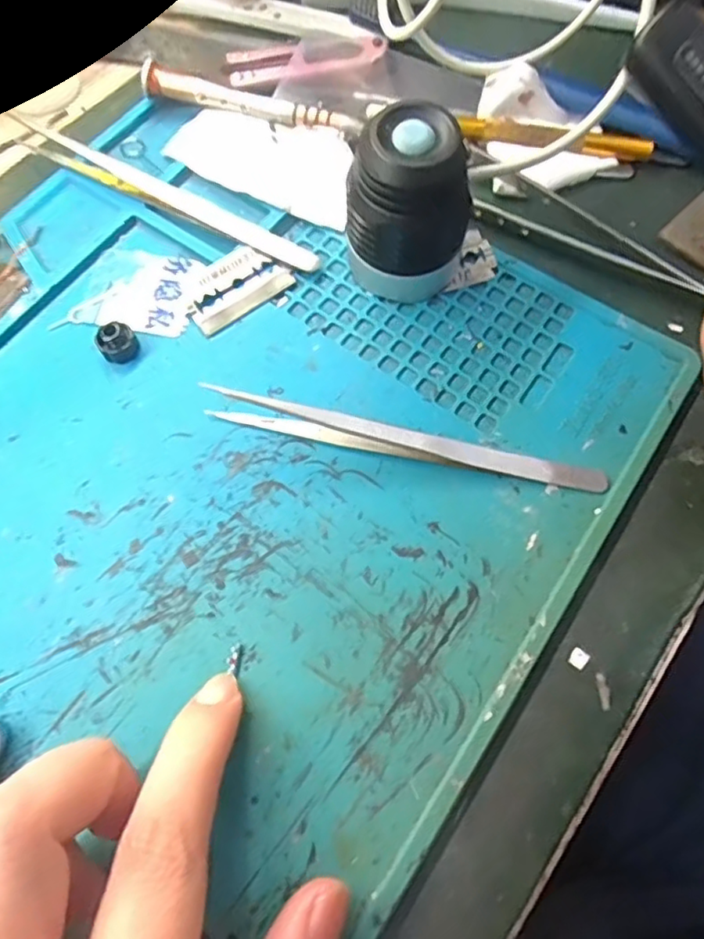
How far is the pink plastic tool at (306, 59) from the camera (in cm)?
26.4
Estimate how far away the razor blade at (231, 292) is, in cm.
22.5
